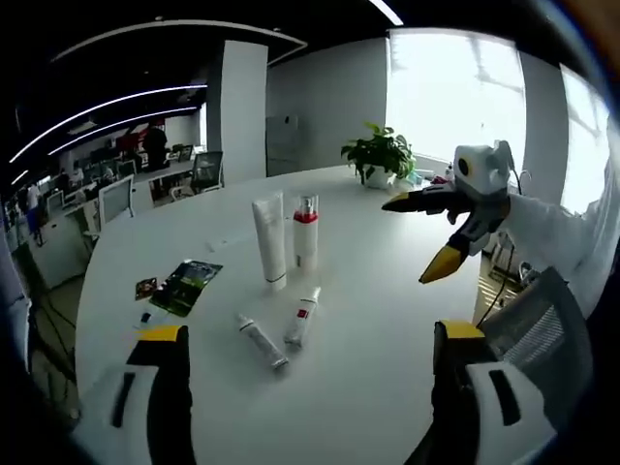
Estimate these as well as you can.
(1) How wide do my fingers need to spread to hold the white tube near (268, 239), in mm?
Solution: 44 millimetres
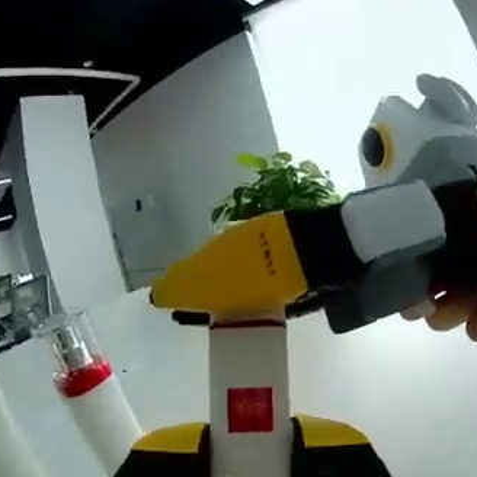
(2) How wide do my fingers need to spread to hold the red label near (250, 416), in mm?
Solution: 15 millimetres
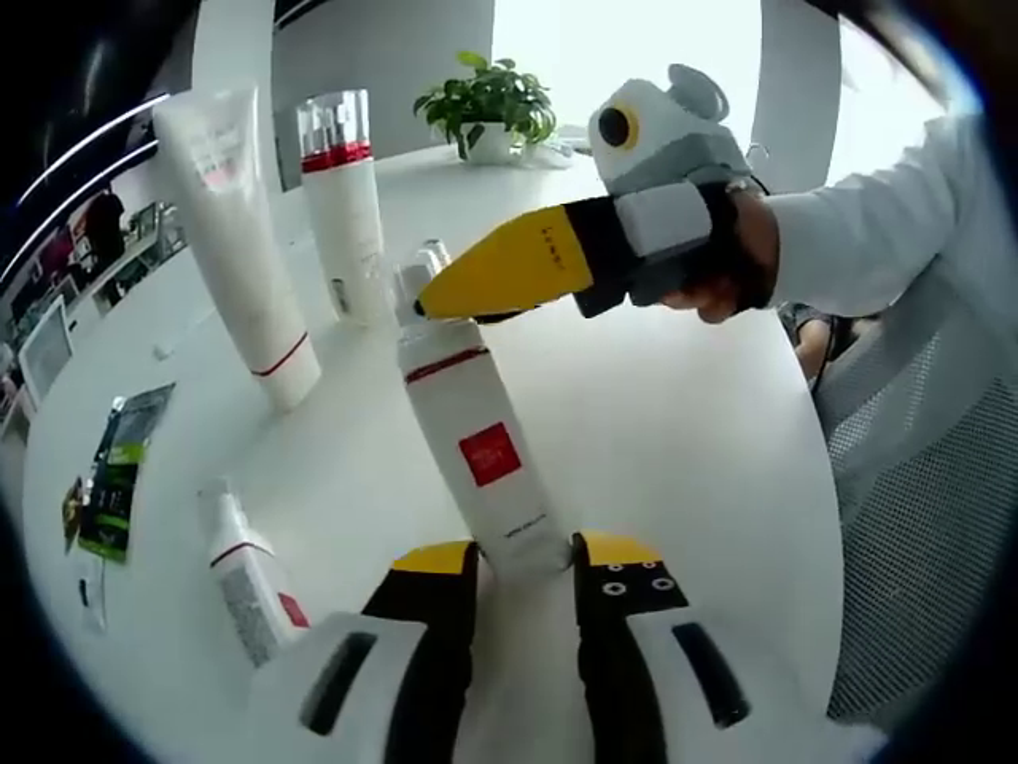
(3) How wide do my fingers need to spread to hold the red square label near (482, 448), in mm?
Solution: 15 millimetres
